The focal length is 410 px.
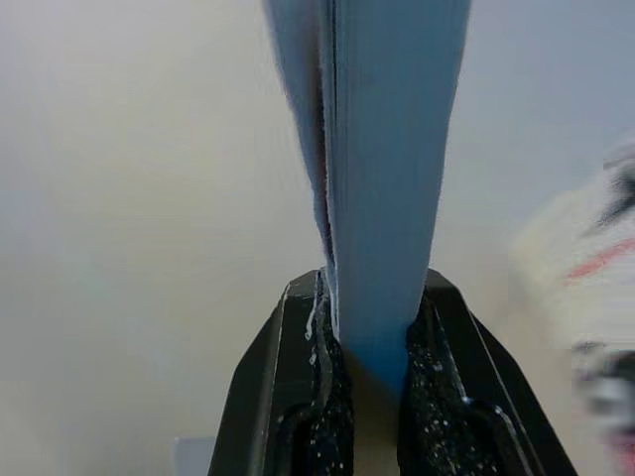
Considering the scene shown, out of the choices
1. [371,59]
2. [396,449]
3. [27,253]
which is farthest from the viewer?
[27,253]

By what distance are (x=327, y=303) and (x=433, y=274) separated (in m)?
0.02

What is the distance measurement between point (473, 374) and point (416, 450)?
1.6 centimetres

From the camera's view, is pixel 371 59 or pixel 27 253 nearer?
pixel 371 59

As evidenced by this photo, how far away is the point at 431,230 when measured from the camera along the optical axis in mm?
61

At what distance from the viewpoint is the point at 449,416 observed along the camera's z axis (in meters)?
0.06

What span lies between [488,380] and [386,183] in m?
0.03

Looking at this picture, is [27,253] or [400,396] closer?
[400,396]

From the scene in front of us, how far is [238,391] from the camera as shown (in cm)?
6.2

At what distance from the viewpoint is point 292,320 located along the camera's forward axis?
0.07 m

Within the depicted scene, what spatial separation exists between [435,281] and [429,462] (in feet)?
0.10

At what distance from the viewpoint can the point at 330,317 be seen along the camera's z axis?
0.07 meters

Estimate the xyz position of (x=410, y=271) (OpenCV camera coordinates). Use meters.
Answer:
(0.014, 0.005, 0.063)

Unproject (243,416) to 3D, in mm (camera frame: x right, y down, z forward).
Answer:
(-11, 26, 59)

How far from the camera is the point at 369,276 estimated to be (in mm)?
63

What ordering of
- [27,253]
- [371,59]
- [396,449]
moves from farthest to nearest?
[27,253]
[396,449]
[371,59]

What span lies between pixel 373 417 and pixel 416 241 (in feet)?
0.12

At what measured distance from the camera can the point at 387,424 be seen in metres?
0.07

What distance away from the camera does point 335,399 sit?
0.06 m

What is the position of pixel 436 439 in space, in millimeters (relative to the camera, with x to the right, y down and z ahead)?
(17, 30, 60)

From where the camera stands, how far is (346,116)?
0.06m

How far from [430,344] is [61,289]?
0.96 meters
